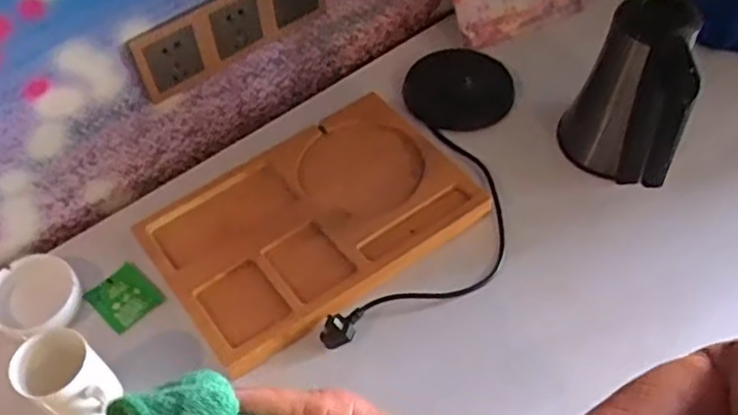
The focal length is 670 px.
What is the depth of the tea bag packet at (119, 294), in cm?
74.9
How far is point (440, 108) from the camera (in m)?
0.70
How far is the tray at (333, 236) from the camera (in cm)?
77.0
